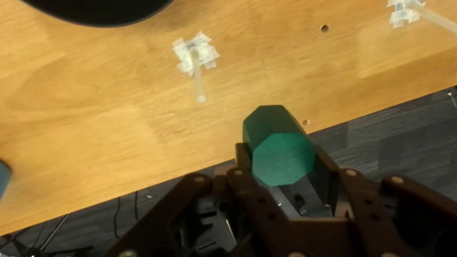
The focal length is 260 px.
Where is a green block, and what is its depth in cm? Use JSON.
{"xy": [281, 147], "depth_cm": 14.5}
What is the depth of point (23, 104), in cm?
30.4
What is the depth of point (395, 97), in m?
0.385
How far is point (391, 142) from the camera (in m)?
1.553
